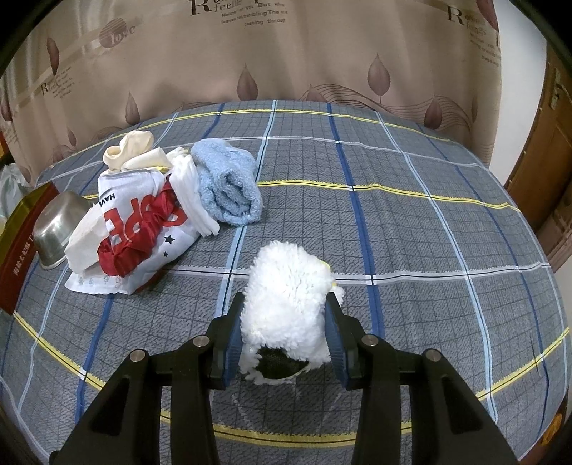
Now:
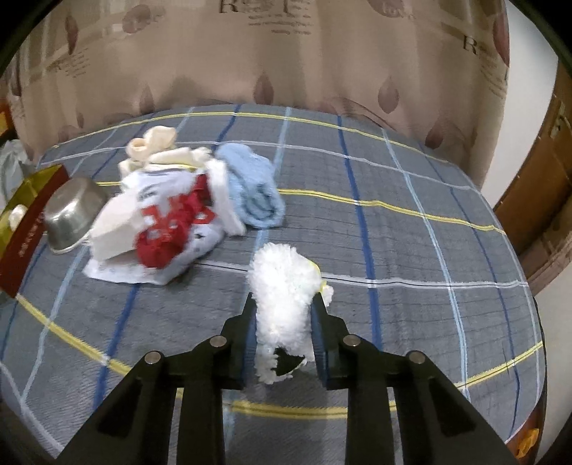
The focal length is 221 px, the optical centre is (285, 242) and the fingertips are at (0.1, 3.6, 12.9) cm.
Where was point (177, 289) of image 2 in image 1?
[149, 298]
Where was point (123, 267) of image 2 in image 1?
[100, 278]
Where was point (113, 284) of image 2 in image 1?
[91, 296]
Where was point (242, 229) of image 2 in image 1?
[215, 228]
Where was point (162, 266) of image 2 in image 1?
[126, 274]
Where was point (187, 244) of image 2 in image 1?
[155, 248]
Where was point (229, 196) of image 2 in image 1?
[197, 192]
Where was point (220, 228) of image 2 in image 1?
[193, 229]
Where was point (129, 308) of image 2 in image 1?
[105, 321]
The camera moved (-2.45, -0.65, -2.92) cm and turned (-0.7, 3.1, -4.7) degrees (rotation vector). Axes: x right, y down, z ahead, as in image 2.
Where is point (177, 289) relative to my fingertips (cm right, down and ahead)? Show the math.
Same point in image 1: (149, 298)
Lens distortion: too large to triangulate
Depth by eye ~ 16.4 cm
Right of the camera ~ -8.9 cm
Down from the camera ~ 3.8 cm
Offset = (right, down, depth) - fingertips = (-8.9, 3.8, 16.4) - (0.1, 3.6, 12.9) = (-9.0, 0.2, 3.5) cm
Is that point where the fingertips would close? no
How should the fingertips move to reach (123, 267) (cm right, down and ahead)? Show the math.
Same point in image 1: (100, 278)
Lens distortion: too large to triangulate
Depth by eye ~ 16.1 cm
Right of the camera ~ -14.8 cm
Down from the camera ~ 2.3 cm
Offset = (right, down, depth) - fingertips = (-14.8, 2.3, 16.1) - (0.1, 3.6, 12.9) = (-14.9, -1.3, 3.2) cm
Is that point where the fingertips would close? no
